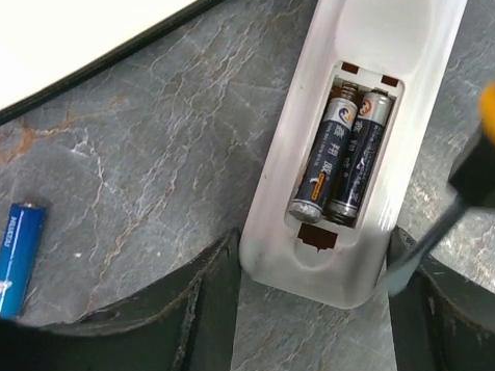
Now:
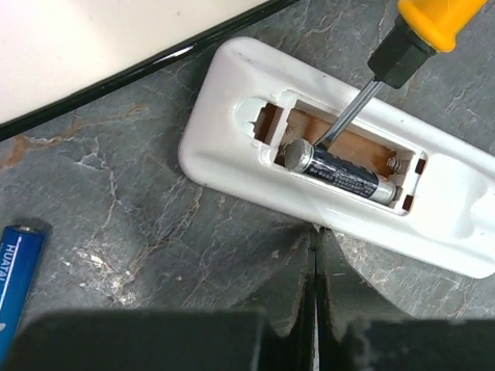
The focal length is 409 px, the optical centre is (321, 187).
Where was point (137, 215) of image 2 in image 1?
[121, 195]
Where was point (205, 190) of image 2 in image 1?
[180, 172]
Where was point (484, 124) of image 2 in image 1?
hidden
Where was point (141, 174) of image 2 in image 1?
[123, 158]
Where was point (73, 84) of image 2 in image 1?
[46, 81]
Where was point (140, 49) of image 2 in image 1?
[103, 46]
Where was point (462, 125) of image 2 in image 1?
[458, 99]
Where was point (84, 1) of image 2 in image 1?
[59, 10]
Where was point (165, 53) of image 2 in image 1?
[122, 47]
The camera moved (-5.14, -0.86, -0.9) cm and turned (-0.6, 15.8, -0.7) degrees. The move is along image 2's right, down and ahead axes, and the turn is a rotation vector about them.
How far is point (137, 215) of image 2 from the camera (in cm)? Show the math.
In image 1: (121, 195)
Lens distortion: small
With the camera's turn undone = (121, 195) rotated by (0.6, -15.8, 0.7) degrees = (-45, 188)
Parallax in x = -45 - 137 = -182 px
Pixels from centre = -45 - 321 = -366 px
Depth = (focal length × move right - pixels from centre × move ahead) / parallax = (409 × (-5.14) - (-366) × (-0.9)) / (-182) = (-2102.26 - 329.4) / (-182) = -2431.66 / (-182) = 13.4 cm
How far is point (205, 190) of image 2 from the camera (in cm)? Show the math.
In image 1: (180, 172)
Lens distortion: small
With the camera's turn undone = (180, 172) rotated by (0.6, -15.8, 0.7) degrees = (37, 162)
Parallax in x = 37 - 205 = -168 px
Pixels from centre = 37 - 321 = -284 px
Depth = (focal length × move right - pixels from centre × move ahead) / parallax = (409 × (-5.14) - (-284) × (-0.9)) / (-168) = (-2102.26 - 255.6) / (-168) = -2357.86 / (-168) = 14.0 cm
